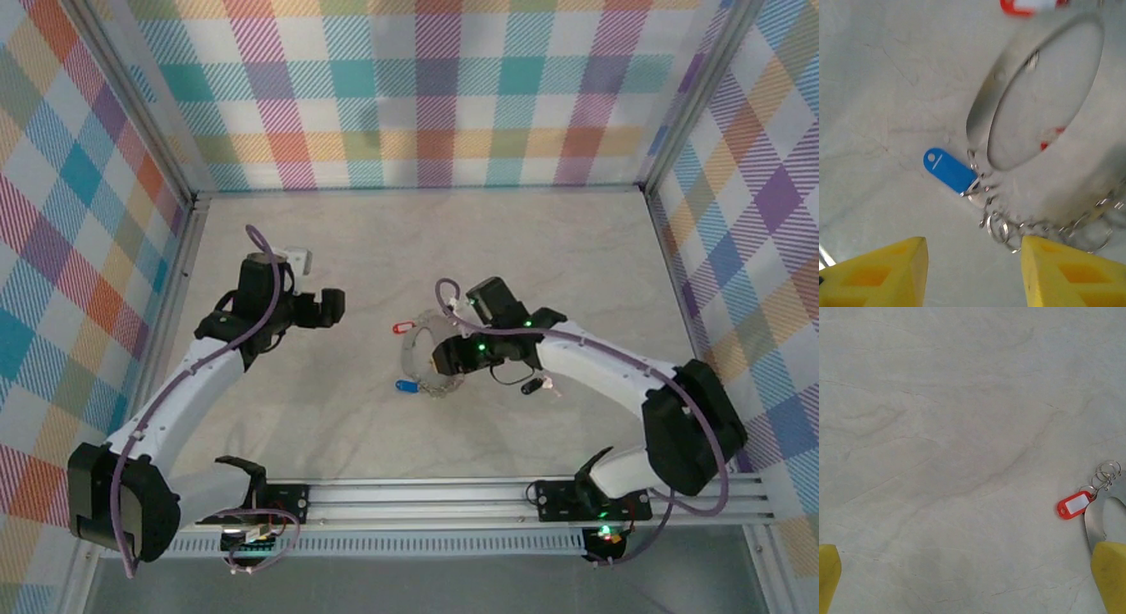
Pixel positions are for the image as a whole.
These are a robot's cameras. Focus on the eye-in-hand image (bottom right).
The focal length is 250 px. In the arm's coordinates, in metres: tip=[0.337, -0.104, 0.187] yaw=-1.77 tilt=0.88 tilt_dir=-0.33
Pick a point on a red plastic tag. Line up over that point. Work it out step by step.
Red plastic tag: at (1075, 504)
Where the gripper would land: (937, 566)
Gap right in the picture ≈ 0.153 m
Gap up in the picture ≈ 0.064 m
Picture right, in the arm's axes = (cos(yaw), sin(yaw)) = (cos(-1.77), sin(-1.77)) = (-0.198, -0.980)
Picture up, in the arm's axes = (-sin(yaw), cos(yaw)) = (0.980, -0.198)
Move = gap right × picture right + gap up × picture up = 0.153 × (-0.198, -0.980) + 0.064 × (0.980, -0.198) = (0.032, -0.163) m
Goal = tip + move = (0.337, -0.104) + (0.032, -0.163) = (0.369, -0.267) m
Distance to move = √(0.032² + (-0.163)²) = 0.166 m
Lined up before the move (within 0.02 m)? 0.166 ≥ 0.02, so no
